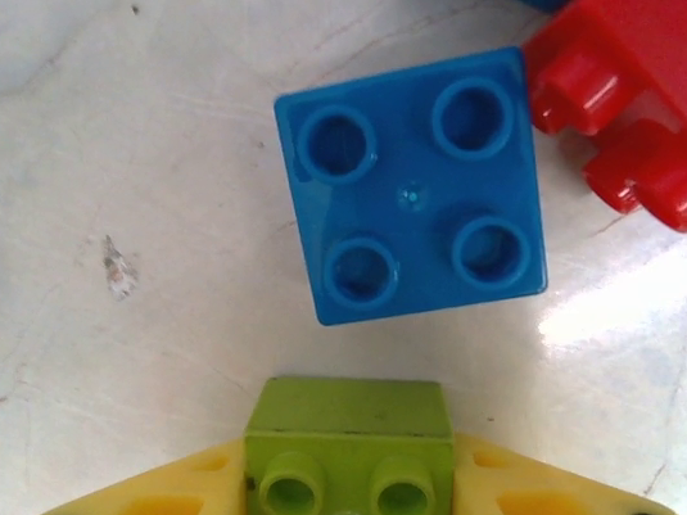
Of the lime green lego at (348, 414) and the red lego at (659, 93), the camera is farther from the lime green lego.
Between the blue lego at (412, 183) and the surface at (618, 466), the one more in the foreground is the blue lego at (412, 183).
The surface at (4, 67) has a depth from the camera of three inches.
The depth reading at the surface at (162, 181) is three inches.
